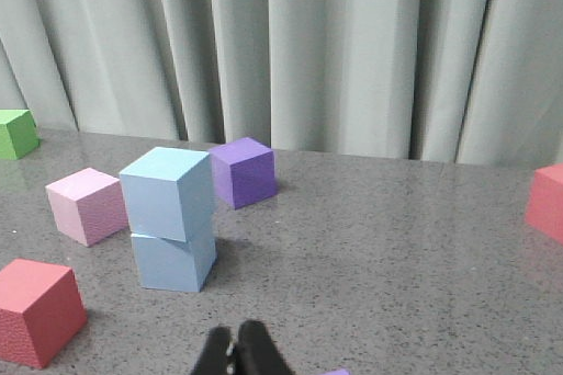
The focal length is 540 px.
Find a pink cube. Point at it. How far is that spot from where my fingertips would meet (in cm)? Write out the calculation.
Where the fingertips would meet: pixel (246, 365), depth ≈ 11.7 cm
Pink cube: pixel (86, 200), depth ≈ 58.1 cm
Ahead = object depth - fingertip depth = 58.1 - 11.7 = 46.4 cm
Right of the fingertips ≈ -16.0 cm
Down from the fingertips ≈ -5.1 cm
Straight-line distance = √(ahead² + right² + down²) = √(46.4² + (-16.0)² + (-5.1)²) = 49.3 cm
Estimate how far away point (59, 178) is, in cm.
77.2
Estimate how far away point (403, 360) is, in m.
0.414
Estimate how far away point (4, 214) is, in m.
0.690
